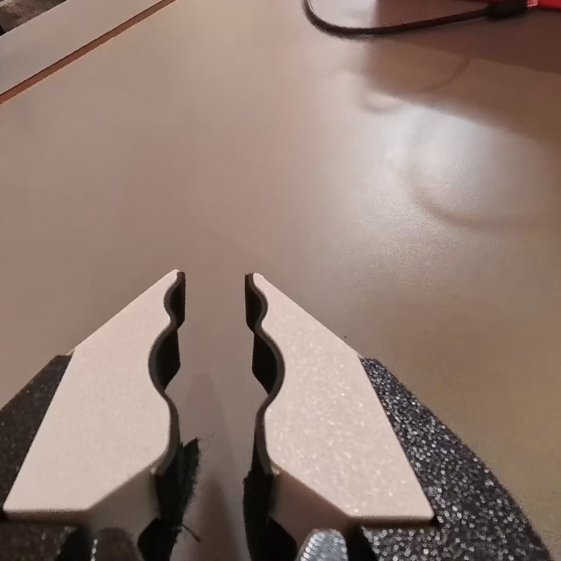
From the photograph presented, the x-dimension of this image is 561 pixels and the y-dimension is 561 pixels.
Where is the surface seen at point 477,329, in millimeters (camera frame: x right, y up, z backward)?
(79, -23, -186)

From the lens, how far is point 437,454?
7.5 centimetres

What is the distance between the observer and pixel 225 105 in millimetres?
325

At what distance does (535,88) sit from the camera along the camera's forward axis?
0.29 meters

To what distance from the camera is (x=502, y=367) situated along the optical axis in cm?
17.4

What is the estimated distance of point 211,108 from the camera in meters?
0.32

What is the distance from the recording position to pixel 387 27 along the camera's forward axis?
361mm

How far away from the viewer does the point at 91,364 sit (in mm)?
85

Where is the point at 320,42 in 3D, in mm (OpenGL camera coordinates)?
(26, 193, -370)

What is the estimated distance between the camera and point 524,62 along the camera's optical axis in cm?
31.4

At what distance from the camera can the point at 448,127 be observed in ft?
0.91

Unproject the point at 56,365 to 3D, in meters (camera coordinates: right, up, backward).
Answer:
(-0.051, -0.019, -0.083)
